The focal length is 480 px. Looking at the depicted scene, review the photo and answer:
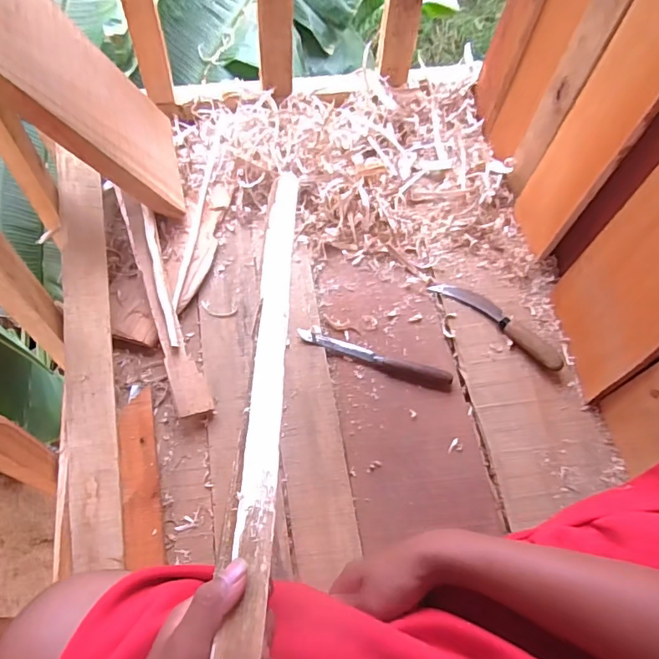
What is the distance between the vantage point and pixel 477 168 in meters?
0.867

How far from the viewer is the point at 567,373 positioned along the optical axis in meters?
0.697

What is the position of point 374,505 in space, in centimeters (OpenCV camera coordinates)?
(5.4, 22.3, 58.7)

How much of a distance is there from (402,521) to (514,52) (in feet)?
2.301

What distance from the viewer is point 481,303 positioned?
74.8 centimetres

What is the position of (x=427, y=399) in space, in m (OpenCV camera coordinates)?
(0.130, 0.101, 0.670)

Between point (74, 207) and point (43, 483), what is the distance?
0.407 m

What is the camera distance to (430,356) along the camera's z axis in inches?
27.83

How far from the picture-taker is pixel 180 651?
248 mm

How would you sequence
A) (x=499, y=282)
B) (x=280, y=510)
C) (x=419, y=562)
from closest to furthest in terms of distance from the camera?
(x=419, y=562) → (x=280, y=510) → (x=499, y=282)

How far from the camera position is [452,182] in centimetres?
85.0

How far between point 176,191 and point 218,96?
0.724 ft

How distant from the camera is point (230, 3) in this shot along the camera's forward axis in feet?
5.145

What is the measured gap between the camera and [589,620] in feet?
1.189

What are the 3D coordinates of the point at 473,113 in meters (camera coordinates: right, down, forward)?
(0.240, -0.359, 0.945)

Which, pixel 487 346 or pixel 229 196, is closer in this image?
pixel 487 346

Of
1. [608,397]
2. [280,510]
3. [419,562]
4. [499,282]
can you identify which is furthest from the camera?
[499,282]

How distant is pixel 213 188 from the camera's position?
0.816m

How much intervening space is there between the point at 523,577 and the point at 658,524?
0.479 ft

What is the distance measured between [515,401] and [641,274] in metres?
0.197

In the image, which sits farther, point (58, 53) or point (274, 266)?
point (58, 53)

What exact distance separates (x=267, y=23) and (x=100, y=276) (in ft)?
1.522

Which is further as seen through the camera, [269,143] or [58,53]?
[269,143]
